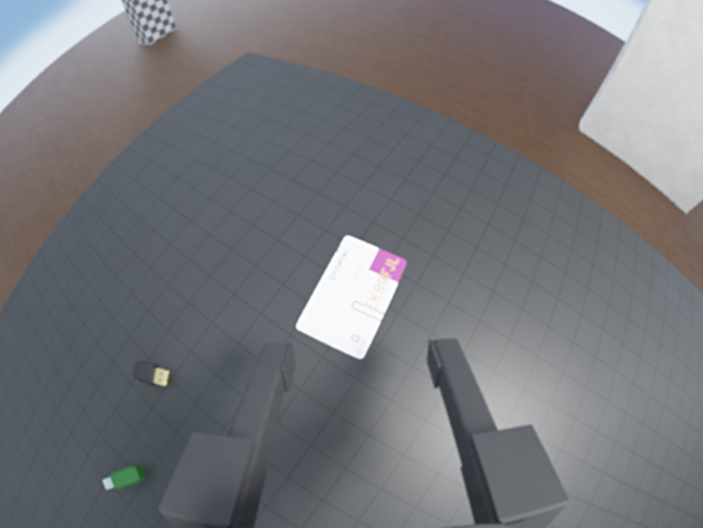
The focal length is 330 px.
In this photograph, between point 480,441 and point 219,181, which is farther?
point 219,181

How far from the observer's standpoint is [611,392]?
0.672 feet

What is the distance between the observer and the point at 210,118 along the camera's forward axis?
0.342 m

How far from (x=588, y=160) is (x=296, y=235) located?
61.31 inches

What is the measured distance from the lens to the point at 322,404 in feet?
0.692

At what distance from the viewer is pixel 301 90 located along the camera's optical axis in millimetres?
359

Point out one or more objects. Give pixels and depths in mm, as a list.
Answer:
- plug [124, 477]: 167 mm
- USB stick [151, 374]: 207 mm
- card [352, 297]: 244 mm

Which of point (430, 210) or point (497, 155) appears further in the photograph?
point (497, 155)

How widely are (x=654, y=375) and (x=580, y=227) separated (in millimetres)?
171

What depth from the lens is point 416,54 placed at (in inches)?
59.45

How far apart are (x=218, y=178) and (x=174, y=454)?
0.251 metres

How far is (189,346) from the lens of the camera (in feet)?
0.746

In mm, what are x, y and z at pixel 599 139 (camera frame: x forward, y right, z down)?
(1242, 1253, -645)

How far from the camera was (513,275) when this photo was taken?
0.253 metres

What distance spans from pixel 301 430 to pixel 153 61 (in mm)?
2429

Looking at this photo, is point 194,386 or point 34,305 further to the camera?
point 34,305

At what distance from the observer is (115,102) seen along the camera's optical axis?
1438 mm

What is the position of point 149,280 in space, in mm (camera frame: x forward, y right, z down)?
(251, -179, 13)
